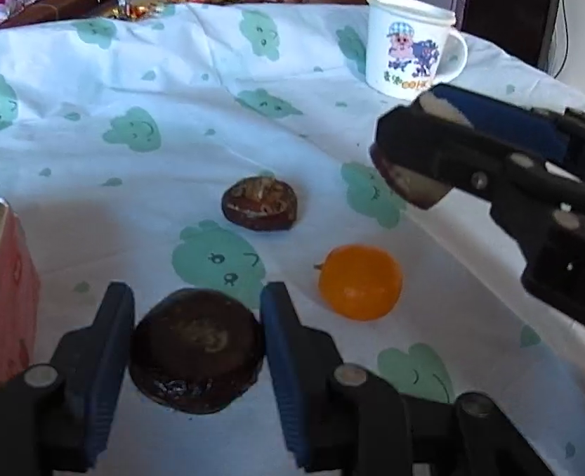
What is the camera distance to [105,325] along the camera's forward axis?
0.09m

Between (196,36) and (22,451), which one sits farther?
(196,36)

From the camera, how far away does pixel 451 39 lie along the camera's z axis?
42.1cm

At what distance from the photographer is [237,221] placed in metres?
0.24

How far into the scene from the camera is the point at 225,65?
0.40 meters

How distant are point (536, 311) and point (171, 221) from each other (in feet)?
0.71

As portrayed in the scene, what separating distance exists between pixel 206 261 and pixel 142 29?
275mm

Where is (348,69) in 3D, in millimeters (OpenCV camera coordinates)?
(71, -190, 468)

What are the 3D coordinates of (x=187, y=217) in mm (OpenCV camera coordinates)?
(-60, -11, 242)

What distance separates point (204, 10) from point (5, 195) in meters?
0.30

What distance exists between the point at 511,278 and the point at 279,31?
0.35 metres

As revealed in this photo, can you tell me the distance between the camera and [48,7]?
7.212 ft

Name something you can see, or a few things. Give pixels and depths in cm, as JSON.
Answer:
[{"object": "orange", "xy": [360, 282], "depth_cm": 18.9}, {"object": "dark brown round fruit", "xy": [196, 349], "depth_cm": 10.6}]

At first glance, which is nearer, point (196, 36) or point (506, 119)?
point (506, 119)

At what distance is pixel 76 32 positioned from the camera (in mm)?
330

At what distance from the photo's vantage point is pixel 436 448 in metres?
0.07

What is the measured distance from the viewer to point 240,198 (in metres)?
0.23

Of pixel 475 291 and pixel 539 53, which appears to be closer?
pixel 475 291
